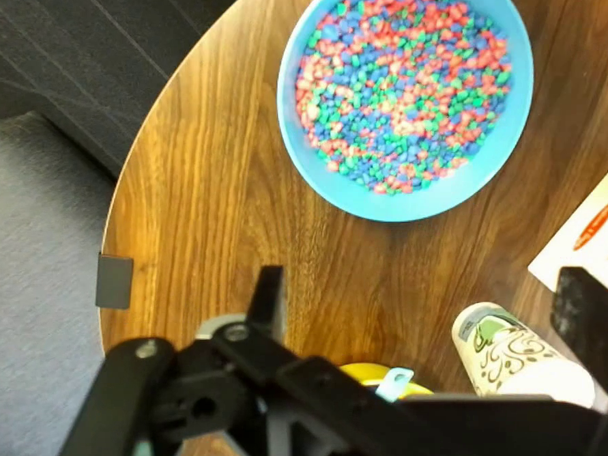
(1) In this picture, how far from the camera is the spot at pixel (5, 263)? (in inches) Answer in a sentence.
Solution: I'd say 41.6 inches.
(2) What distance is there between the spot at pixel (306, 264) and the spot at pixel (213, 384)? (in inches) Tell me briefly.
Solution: Roughly 13.1 inches.
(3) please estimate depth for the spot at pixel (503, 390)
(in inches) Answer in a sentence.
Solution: Its depth is about 14.9 inches.
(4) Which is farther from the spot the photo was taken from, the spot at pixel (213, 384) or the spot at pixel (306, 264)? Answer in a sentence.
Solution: It's the spot at pixel (306, 264).
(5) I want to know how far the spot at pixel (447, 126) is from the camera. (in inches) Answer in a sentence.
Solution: I'd say 14.7 inches.
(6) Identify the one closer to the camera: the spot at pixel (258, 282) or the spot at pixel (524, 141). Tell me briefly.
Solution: The spot at pixel (258, 282), I think.
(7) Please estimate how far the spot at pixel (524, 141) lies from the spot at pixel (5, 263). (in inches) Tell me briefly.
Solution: About 40.7 inches apart.
